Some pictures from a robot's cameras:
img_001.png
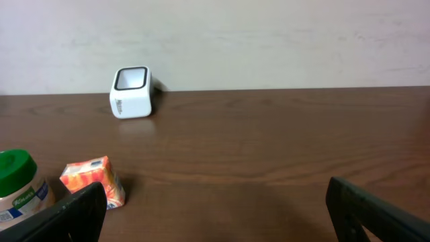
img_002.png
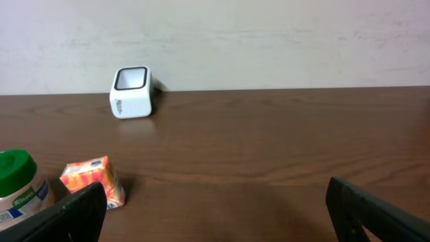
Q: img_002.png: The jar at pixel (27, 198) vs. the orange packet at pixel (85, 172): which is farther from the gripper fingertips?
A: jar
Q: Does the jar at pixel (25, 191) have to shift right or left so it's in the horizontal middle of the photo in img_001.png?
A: right
